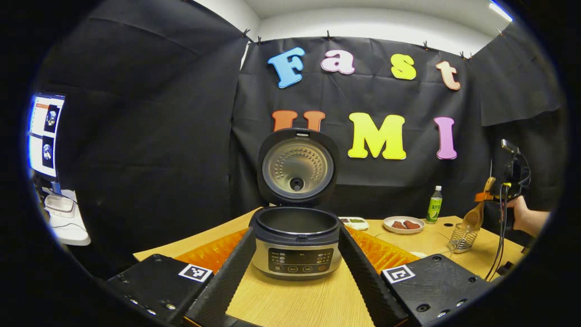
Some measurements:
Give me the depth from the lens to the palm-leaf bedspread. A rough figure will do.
not in view

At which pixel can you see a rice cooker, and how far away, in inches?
(296, 239), 11 inches

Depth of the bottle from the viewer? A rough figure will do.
roughly 23 inches

